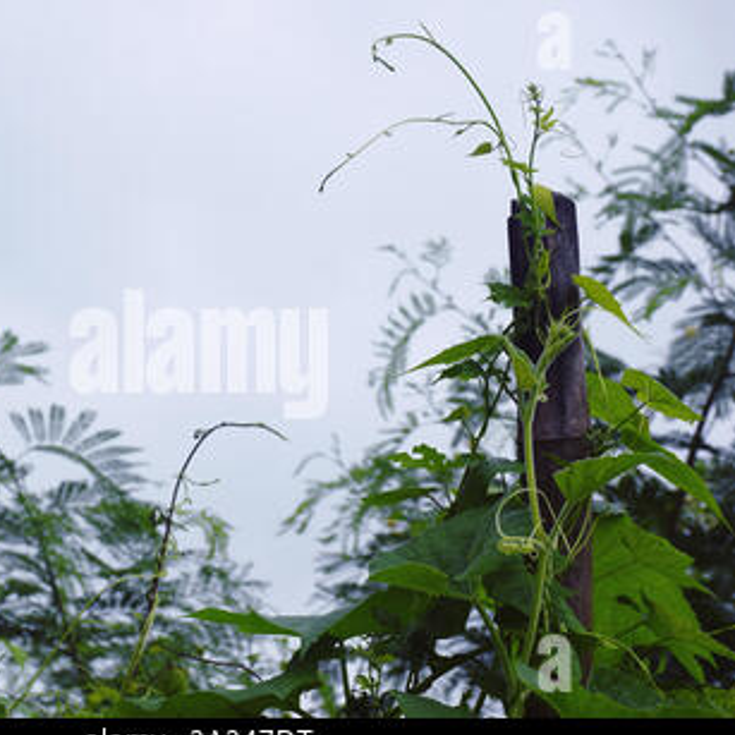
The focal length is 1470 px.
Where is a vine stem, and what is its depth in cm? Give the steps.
Position in the image: (168, 537)
Endpoints: (125, 690), (223, 422)
Size in pixels = √((223 - 125)² + (690 - 422)²) = 285 px
Real size ≈ 28.3 cm
Depth = focal length · real size / size in pixels = 1470 · 28.3 / 285 = 146.0 cm
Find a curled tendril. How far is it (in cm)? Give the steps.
Position in the image: (515, 539)
Endpoints: (503, 499), (523, 554)
Size in pixels = √((523 - 503)² + (554 - 499)²) = 59 px
Real size ≈ 4.4 cm
Depth = focal length · real size / size in pixels = 1470 · 4.4 / 59 = 109.6 cm
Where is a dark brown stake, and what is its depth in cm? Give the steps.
Position in the image: (561, 386)
Endpoints: (556, 195), (585, 669)
Size in pixels = √((585 - 556)² + (669 - 195)²) = 475 px
Real size ≈ 42.0 cm
Depth = focal length · real size / size in pixels = 1470 · 42.0 / 475 = 130.0 cm
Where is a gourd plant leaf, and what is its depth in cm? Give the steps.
Position in the image: (333, 621)
Endpoints: (195, 618), (432, 604)
Size in pixels = √((432 - 195)² + (618 - 604)²) = 237 px
Real size ≈ 19.7 cm
Depth = focal length · real size / size in pixels = 1470 · 19.7 / 237 = 122.2 cm
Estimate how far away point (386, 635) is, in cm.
125.6
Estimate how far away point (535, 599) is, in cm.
112.3
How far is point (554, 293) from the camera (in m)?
1.312
